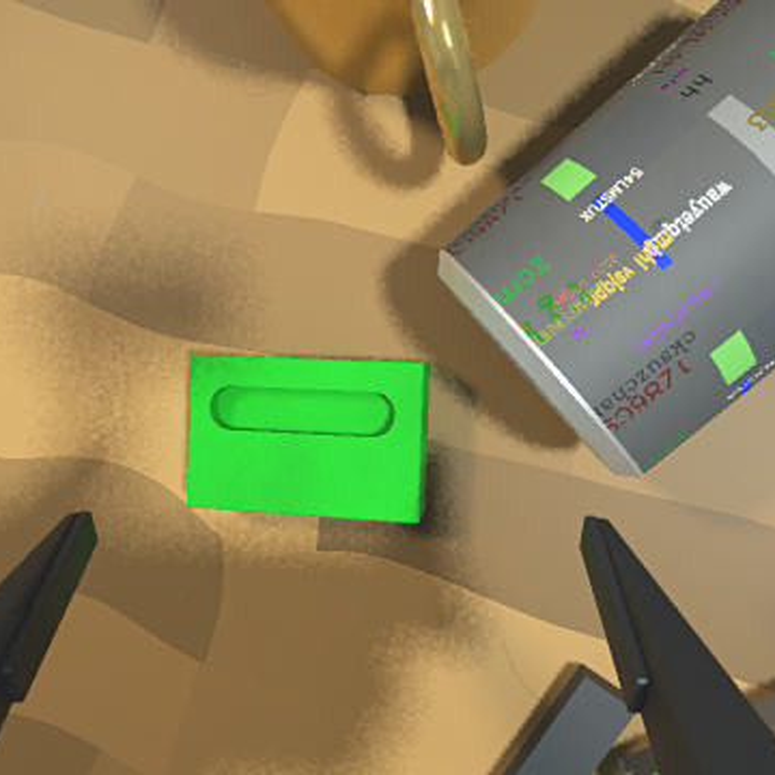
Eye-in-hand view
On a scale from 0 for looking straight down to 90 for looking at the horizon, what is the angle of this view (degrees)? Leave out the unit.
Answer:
8
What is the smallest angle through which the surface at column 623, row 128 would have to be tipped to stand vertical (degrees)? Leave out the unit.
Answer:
43
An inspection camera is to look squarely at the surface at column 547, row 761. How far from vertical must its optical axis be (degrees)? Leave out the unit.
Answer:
0
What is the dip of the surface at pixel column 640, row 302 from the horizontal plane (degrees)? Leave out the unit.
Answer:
6
